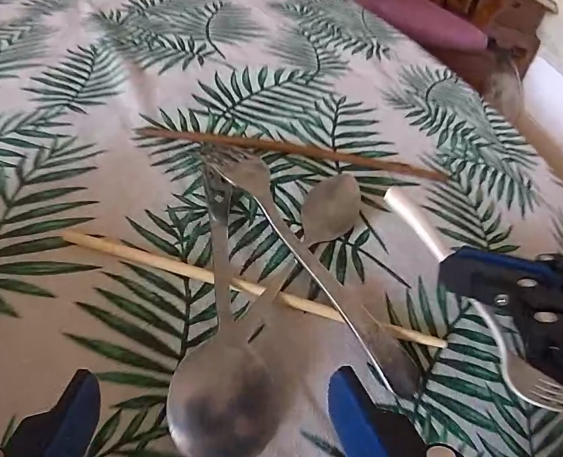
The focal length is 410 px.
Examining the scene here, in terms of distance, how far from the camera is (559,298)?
133 mm

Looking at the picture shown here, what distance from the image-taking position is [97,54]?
29.8 cm

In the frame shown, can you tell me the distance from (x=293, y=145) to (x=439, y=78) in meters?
0.25

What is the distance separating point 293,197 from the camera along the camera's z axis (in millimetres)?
231

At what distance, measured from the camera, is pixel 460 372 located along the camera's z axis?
0.18m

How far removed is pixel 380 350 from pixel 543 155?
1751mm

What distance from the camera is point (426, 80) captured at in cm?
39.1

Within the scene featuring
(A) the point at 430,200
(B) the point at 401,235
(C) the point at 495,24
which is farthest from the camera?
(C) the point at 495,24

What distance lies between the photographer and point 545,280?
0.15m

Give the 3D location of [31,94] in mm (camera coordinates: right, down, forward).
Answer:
(-175, -103, 249)

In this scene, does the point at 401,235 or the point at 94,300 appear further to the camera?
the point at 401,235

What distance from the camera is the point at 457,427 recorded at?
6.46 inches

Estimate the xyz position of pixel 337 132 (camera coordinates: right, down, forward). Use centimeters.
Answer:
(4.1, -6.8, 28.4)

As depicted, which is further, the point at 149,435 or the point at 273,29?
the point at 273,29

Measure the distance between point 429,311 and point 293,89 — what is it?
195mm

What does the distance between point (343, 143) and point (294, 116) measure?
1.50 inches

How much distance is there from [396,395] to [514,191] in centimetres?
21.9

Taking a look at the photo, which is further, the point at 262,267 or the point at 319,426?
the point at 262,267

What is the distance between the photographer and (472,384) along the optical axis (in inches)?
7.10

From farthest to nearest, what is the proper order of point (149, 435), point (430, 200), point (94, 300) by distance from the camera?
1. point (430, 200)
2. point (94, 300)
3. point (149, 435)

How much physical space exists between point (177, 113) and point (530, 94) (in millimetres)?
1763

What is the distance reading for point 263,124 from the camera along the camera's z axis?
26.7 cm

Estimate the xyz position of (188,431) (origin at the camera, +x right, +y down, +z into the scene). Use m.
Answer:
(-0.031, 0.072, 0.130)
